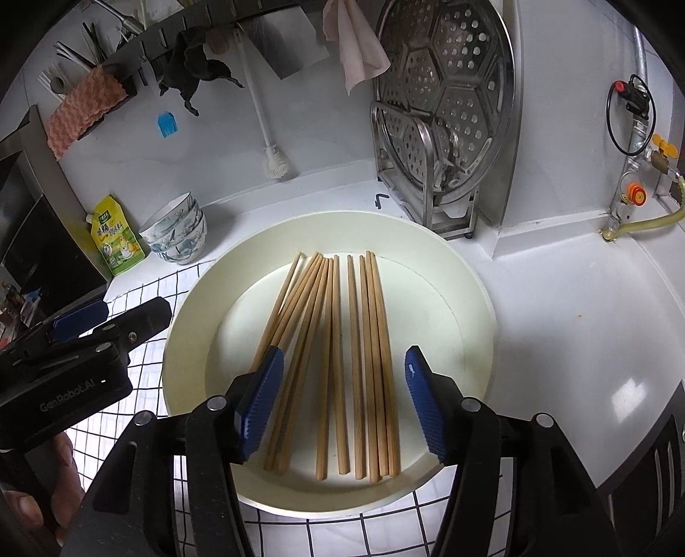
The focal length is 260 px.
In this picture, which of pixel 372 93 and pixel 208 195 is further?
pixel 208 195

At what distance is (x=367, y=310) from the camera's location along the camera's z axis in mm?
266

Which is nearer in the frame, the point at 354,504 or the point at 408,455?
the point at 354,504

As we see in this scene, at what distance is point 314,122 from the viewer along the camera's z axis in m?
0.40

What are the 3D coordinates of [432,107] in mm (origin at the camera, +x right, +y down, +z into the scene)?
(101, -210, 234)

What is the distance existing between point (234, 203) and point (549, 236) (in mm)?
567

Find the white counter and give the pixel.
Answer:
[577,321]

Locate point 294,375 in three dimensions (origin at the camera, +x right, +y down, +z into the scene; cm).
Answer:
(-4.5, 7.7, 23.3)

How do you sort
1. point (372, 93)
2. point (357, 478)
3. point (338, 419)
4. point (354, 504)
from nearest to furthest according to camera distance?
1. point (354, 504)
2. point (357, 478)
3. point (338, 419)
4. point (372, 93)

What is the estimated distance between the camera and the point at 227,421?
6.9 cm

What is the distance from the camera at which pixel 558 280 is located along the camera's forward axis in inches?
10.83

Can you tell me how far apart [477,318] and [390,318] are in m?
0.09

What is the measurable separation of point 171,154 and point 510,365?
2.034 feet

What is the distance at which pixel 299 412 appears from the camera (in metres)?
0.21

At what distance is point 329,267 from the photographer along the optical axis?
1.024ft

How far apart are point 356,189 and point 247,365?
1.232ft

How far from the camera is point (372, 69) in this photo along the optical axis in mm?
265

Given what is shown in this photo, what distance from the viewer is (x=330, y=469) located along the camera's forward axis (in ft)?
0.58

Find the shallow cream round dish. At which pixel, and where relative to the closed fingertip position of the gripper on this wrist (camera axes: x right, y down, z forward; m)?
(471, 274), offset (0.107, -0.052, 0.077)
